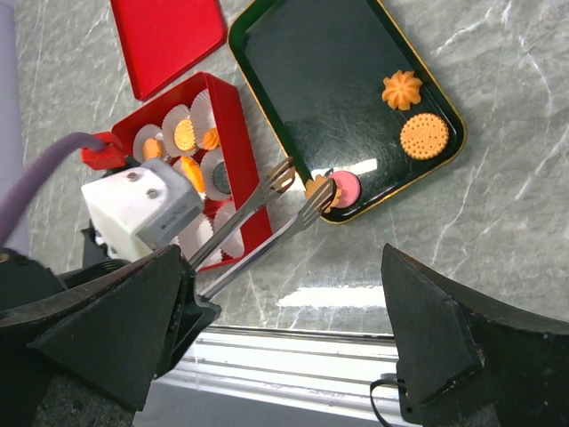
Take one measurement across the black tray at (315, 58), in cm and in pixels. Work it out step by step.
Real size ≈ 18.3 cm
Opposite edges: (273, 128), (410, 45)
Apparent size = √((410 − 273)² + (128 − 45)²) = 160 px
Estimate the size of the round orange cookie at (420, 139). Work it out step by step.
Real size ≈ 4.8 cm
Opposite edges: (407, 153), (441, 119)
Apparent size = √((441 − 407)² + (153 − 119)²) = 48 px
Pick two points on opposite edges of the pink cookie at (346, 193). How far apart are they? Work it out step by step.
Real size ≈ 4.2 cm
Opposite edges: (343, 171), (349, 206)
Apparent size = √((349 − 343)² + (206 − 171)²) = 36 px
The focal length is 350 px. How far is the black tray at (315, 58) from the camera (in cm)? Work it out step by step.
Distance from the camera = focal length × real size / apparent size = 350 × 18.3 / 160 = 40.0 cm
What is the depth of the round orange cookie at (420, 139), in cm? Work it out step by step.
Distance from the camera = focal length × real size / apparent size = 350 × 4.8 / 48 = 35.0 cm
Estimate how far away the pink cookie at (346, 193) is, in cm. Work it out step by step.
Distance from the camera = focal length × real size / apparent size = 350 × 4.2 / 36 = 40.8 cm
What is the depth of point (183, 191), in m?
0.197
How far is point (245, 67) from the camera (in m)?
0.474
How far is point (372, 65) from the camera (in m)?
0.402
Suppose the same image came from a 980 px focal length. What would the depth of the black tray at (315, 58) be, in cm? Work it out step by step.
Distance from the camera = focal length × real size / apparent size = 980 × 18.3 / 160 = 112.1 cm
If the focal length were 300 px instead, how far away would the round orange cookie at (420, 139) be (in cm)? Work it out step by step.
Distance from the camera = focal length × real size / apparent size = 300 × 4.8 / 48 = 30.0 cm
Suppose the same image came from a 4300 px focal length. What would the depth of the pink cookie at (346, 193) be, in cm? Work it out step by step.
Distance from the camera = focal length × real size / apparent size = 4300 × 4.2 / 36 = 501.7 cm
